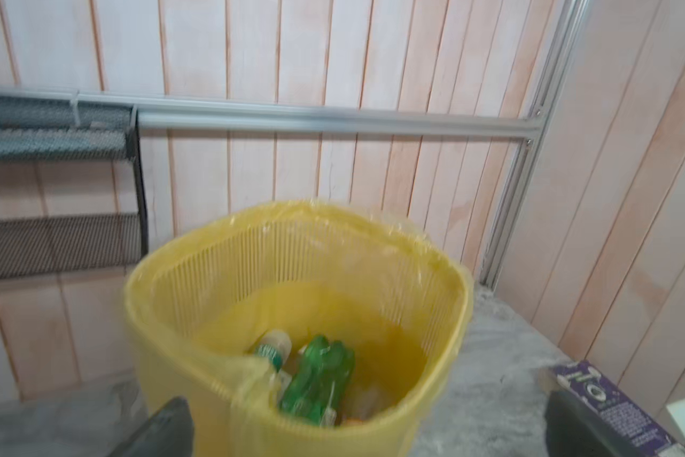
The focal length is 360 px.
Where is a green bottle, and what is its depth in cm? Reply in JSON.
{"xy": [318, 378], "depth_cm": 43.1}
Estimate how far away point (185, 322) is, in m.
0.341
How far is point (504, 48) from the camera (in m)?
0.691
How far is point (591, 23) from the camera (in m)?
0.695
